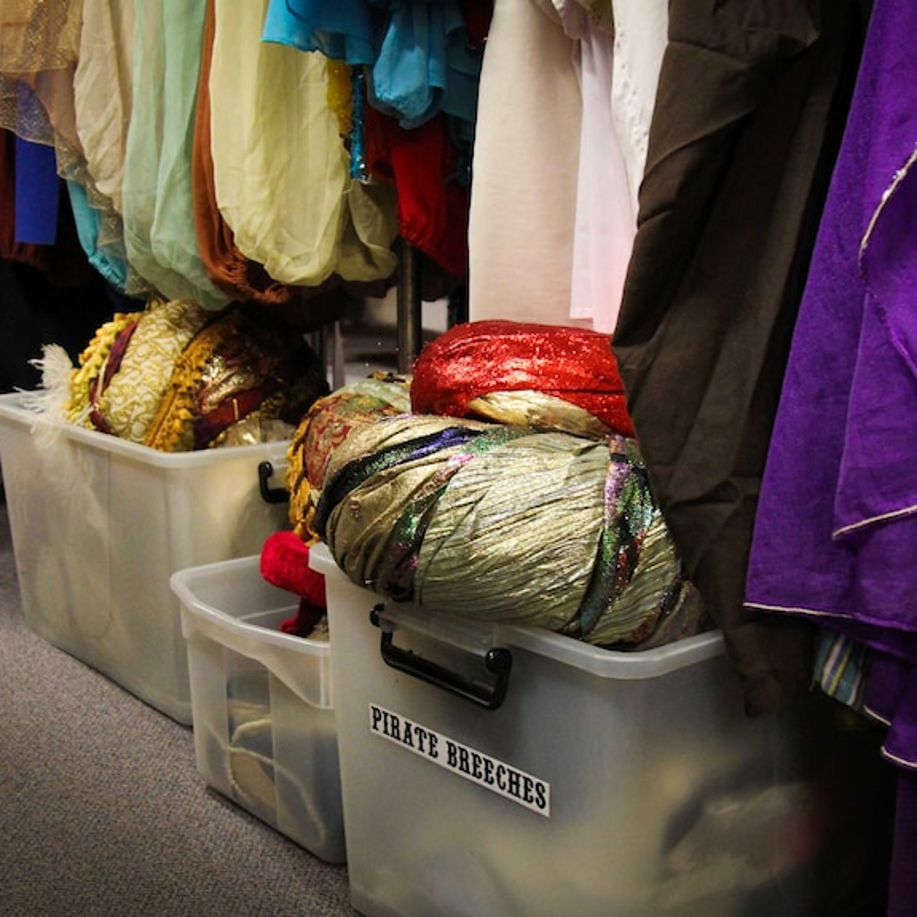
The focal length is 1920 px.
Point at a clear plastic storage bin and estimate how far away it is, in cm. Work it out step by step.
Pixel: (122, 539)
Edges: (26, 393), (192, 718)
Size in the image = sqrt((192 - 26)**2 + (718 - 393)**2) = 365 px
Physical size ~ 46.4 cm
Distance = focal length * physical size / size in the image = 1920 * 46.4 / 365 = 244.1 cm
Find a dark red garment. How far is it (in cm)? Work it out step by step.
Pixel: (520, 369)
Edges: (413, 364), (621, 378)
Size in the image = sqrt((621 - 413)**2 + (378 - 364)**2) = 208 px
Physical size ~ 19.1 cm
Distance = focal length * physical size / size in the image = 1920 * 19.1 / 208 = 176.3 cm
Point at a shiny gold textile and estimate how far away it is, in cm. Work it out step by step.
Pixel: (507, 530)
Edges: (329, 476), (692, 594)
Size in the image = sqrt((692 - 329)**2 + (594 - 476)**2) = 382 px
Physical size ~ 32.4 cm
Distance = focal length * physical size / size in the image = 1920 * 32.4 / 382 = 162.8 cm
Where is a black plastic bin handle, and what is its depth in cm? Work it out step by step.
Pixel: (444, 673)
Edges: (380, 645), (507, 691)
Size in the image = sqrt((507 - 380)**2 + (691 - 645)**2) = 135 px
Physical size ~ 11.9 cm
Distance = focal length * physical size / size in the image = 1920 * 11.9 / 135 = 169.2 cm
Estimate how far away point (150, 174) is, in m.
2.302
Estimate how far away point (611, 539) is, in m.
1.600
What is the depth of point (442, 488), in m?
1.636
